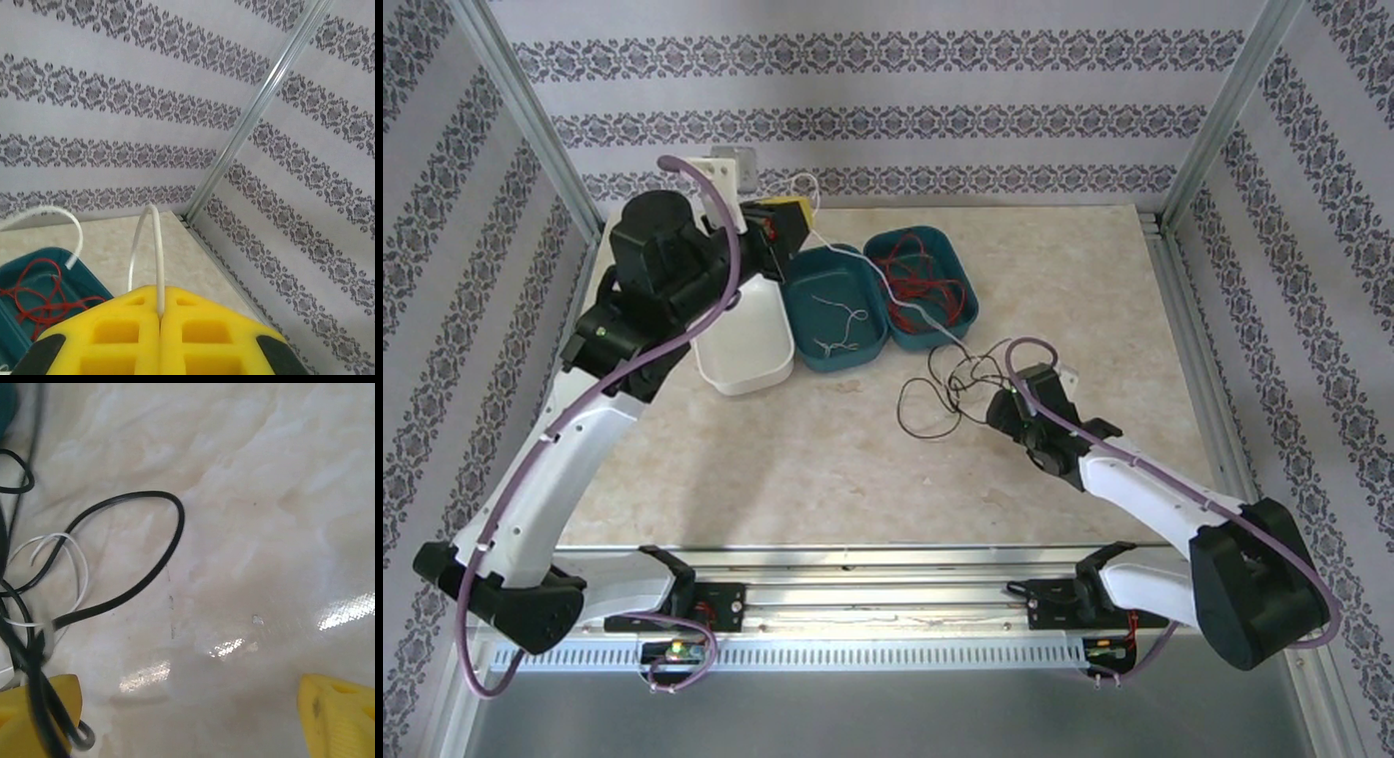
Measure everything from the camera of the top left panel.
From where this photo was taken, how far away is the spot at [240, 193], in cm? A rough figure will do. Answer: 91 cm
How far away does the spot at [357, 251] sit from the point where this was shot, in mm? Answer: 703 mm
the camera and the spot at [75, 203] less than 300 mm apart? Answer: No
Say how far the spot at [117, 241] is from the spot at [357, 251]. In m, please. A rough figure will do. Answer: 0.55 m
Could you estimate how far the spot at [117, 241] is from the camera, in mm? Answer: 759 mm
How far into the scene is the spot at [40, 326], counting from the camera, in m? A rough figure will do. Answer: 0.50 m
